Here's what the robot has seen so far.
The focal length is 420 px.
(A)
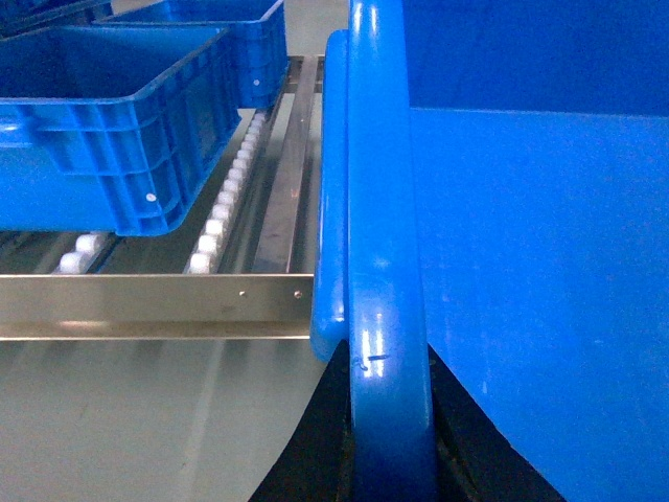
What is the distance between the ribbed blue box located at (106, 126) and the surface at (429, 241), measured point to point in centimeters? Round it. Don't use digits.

Thirty-five centimetres

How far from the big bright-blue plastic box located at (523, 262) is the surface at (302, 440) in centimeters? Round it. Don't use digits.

Twenty-three centimetres

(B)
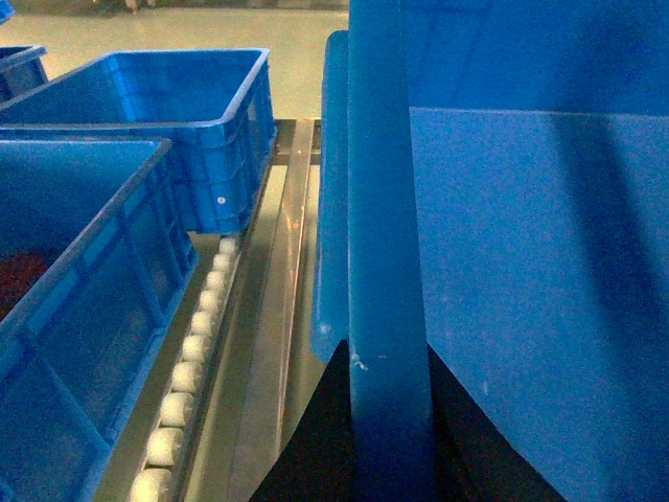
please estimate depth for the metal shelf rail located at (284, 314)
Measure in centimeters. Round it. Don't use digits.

Forty-four centimetres

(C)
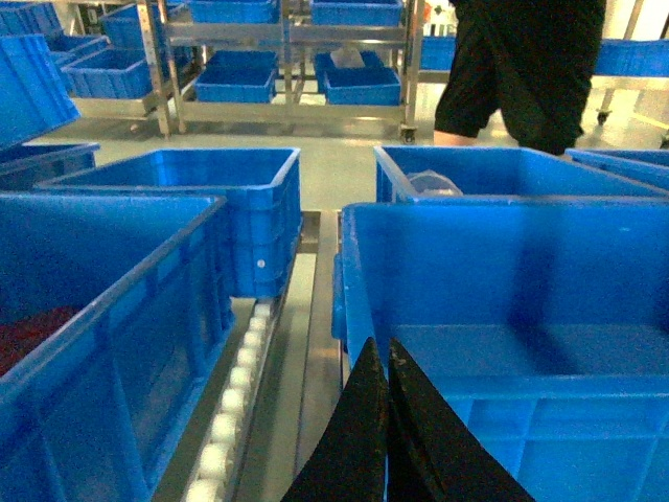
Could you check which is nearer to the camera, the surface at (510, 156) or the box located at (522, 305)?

The box located at (522, 305)

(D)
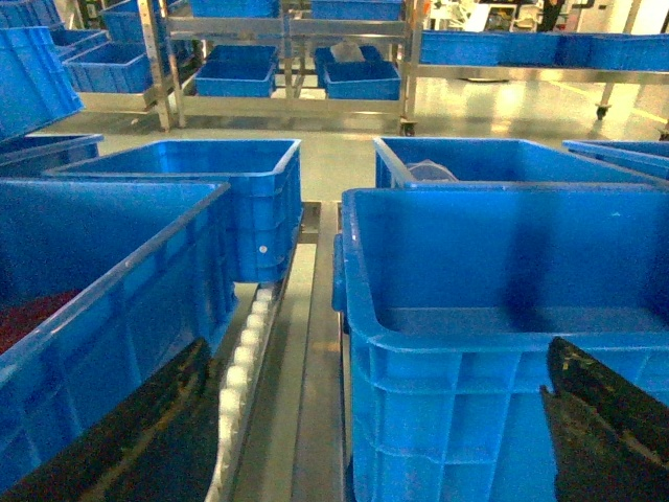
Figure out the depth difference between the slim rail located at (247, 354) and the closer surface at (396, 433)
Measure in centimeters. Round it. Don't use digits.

Twenty-five centimetres

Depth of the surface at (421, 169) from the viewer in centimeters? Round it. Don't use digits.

Seventy-six centimetres

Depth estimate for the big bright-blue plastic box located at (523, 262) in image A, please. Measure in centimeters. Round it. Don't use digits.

Twenty-six centimetres

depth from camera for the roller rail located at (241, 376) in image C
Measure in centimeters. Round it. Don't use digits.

Forty-five centimetres

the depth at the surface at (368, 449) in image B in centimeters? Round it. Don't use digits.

Seven centimetres

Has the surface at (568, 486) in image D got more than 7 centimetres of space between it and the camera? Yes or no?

Yes

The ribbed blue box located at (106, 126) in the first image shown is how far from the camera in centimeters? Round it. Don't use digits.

Forty-two centimetres

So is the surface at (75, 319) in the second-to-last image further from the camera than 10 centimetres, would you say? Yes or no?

Yes

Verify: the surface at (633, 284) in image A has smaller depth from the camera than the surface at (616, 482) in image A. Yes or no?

No

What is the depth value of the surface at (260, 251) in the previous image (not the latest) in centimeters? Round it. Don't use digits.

Fifty-eight centimetres

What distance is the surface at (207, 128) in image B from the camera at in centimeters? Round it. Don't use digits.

Forty-nine centimetres

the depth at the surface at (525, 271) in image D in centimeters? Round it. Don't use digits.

Fifty-three centimetres

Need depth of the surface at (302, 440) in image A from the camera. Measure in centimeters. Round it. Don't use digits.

Seven centimetres

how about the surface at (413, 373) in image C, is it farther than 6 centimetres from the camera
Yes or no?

Yes

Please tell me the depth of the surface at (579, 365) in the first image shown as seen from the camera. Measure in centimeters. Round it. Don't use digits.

Twenty-four centimetres

